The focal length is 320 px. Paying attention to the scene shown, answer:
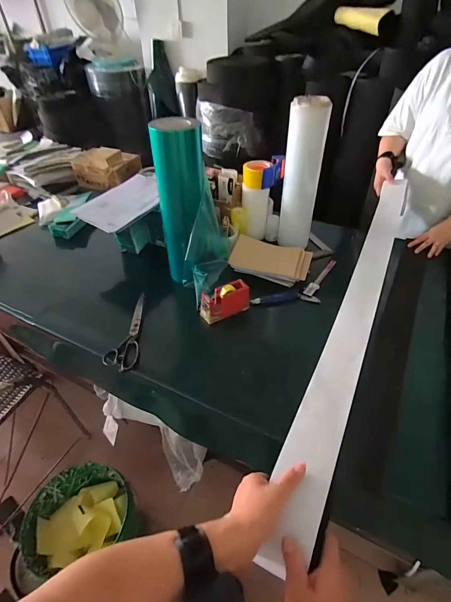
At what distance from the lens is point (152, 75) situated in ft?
7.298

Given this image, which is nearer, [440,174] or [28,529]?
[28,529]

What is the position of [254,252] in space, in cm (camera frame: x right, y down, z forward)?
(10.1, -17.1, 113.1)

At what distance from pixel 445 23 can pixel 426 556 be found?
7.084 ft

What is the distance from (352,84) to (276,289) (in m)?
1.116

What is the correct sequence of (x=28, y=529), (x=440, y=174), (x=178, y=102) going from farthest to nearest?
(x=178, y=102) > (x=440, y=174) > (x=28, y=529)

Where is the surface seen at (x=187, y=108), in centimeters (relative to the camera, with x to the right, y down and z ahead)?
(-26.2, -131.4, 220.2)

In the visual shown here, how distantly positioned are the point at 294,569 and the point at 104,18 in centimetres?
293.4

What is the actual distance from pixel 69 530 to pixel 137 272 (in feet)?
2.672

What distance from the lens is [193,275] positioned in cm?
98.4

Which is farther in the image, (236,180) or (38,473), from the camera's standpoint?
(38,473)

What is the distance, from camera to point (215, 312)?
35.06 inches

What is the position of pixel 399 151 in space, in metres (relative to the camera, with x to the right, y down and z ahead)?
(0.666, -0.572, 1.234)

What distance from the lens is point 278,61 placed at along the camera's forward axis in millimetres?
1593

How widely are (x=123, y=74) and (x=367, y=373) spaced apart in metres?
2.472

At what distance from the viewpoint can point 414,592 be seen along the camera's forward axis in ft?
3.262

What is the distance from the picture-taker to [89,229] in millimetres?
1265

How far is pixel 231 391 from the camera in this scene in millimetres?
1132

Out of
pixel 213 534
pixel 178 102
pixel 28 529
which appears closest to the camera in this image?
pixel 213 534

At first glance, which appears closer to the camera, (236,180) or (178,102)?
(236,180)

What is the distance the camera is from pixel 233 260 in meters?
1.124

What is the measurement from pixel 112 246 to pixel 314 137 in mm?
898

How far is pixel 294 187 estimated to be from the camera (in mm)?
1010
